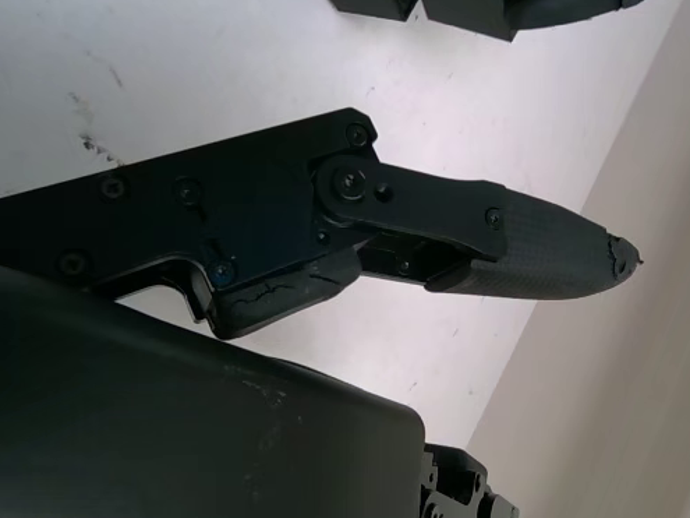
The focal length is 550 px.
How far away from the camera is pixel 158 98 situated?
19.9 cm

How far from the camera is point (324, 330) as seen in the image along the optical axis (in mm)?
322

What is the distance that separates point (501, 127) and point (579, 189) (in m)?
0.299

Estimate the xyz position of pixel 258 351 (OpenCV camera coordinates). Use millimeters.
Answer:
(-43, 47, 281)

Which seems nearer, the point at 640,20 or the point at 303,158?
the point at 303,158

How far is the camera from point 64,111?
177 millimetres

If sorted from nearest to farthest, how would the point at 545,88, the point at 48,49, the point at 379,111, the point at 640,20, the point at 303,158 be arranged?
the point at 303,158 < the point at 48,49 < the point at 379,111 < the point at 545,88 < the point at 640,20

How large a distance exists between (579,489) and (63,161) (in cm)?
79.1

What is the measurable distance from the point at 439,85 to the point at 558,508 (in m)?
0.663

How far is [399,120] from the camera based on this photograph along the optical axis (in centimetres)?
31.5

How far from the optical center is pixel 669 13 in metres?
0.699

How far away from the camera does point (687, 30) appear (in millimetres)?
803

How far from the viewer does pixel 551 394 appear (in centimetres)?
74.1

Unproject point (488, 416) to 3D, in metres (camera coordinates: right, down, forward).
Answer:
(0.168, 0.184, 0.627)

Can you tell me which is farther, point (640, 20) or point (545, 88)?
point (640, 20)

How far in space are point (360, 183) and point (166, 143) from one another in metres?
0.144

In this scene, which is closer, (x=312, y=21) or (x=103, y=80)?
(x=103, y=80)

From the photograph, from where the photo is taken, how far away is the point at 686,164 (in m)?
0.903

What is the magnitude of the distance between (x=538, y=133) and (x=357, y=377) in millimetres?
286

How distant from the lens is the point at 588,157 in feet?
2.139

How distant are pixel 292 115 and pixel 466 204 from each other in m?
0.174

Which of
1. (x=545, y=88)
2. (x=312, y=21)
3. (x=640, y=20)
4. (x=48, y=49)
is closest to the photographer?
(x=48, y=49)

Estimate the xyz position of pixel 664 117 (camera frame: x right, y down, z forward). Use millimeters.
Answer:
(501, -222, 824)
